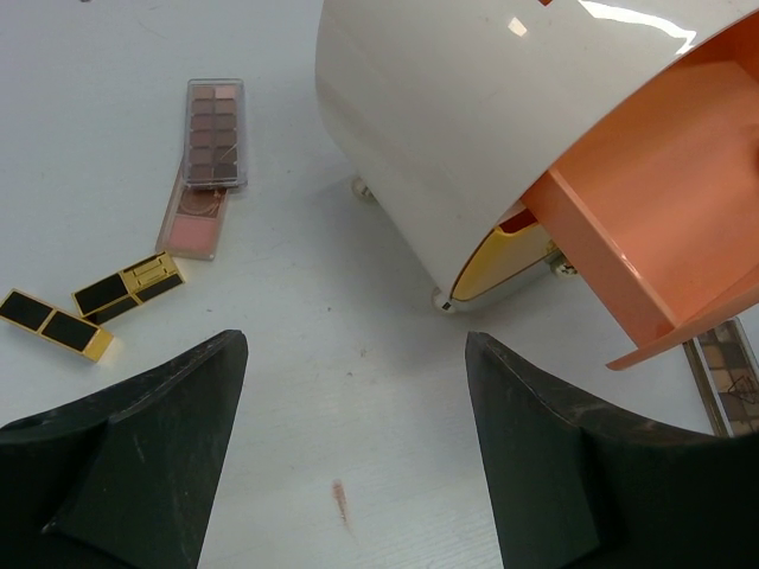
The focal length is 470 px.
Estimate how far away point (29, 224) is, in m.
0.378
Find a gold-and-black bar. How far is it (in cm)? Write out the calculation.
Position in the image: (127, 289)
Endpoints: (120, 272), (136, 305)
Apparent size = sqrt((136 - 120)^2 + (305 - 272)^2) = 37 px
True size: about 2.7 cm
Depth = focal length * true size / apparent size = 470 * 2.7 / 37 = 34.3 cm
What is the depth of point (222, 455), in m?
0.130
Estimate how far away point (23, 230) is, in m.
0.376
